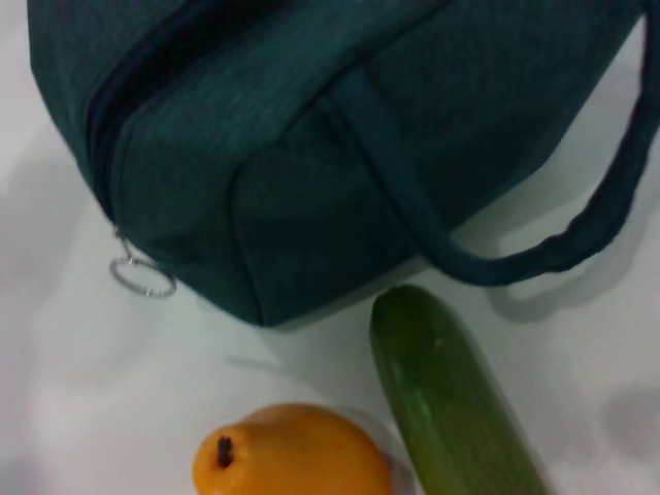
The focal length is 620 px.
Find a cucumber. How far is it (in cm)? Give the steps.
Location: (464, 442)
Opposite edges: (400, 429), (488, 382)
Apparent span = sqrt((488 - 400)^2 + (429 - 382)^2) = 100 px
Real span: about 4.4 cm
Depth = focal length * real span / apparent span = 620 * 4.4 / 100 = 27.3 cm
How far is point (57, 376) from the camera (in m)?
0.358
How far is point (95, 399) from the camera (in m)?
0.348
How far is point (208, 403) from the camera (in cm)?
33.4
